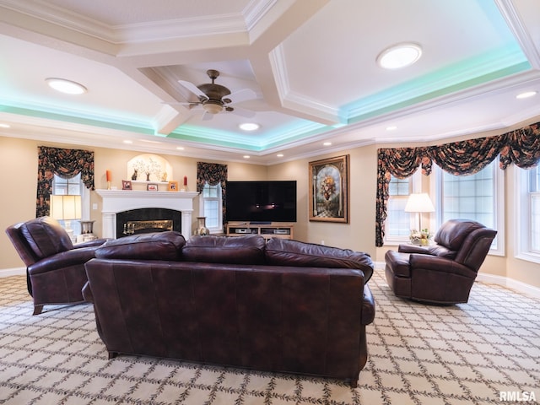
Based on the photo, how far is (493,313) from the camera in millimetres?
2840

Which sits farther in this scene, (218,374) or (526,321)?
(526,321)

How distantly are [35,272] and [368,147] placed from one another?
541 centimetres

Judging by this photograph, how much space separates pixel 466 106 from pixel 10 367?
210 inches

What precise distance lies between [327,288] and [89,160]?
5.23 metres

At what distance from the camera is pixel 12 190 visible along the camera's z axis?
4.23 meters

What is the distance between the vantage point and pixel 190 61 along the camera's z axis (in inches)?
88.4

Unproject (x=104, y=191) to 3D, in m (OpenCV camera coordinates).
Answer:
(-3.28, -0.23, 4.79)

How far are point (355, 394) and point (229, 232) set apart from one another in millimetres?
4754

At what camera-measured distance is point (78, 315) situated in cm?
276

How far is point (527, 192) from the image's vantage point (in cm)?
360

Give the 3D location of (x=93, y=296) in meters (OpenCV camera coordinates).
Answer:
(-1.36, 0.72, 1.86)

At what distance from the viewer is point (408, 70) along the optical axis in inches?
111

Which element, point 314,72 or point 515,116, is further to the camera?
point 515,116

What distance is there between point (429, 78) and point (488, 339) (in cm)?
290

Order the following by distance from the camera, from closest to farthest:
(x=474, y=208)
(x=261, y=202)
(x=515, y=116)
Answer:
(x=515, y=116) → (x=474, y=208) → (x=261, y=202)

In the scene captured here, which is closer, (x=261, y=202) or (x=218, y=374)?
(x=218, y=374)

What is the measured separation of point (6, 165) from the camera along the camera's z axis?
165 inches

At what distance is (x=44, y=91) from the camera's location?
3307mm

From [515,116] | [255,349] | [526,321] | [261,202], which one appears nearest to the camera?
[255,349]

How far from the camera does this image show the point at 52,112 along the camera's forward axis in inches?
150

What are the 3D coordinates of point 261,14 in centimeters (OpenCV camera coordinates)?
(-7, -141, 182)

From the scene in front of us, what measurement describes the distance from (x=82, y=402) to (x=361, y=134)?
4707mm
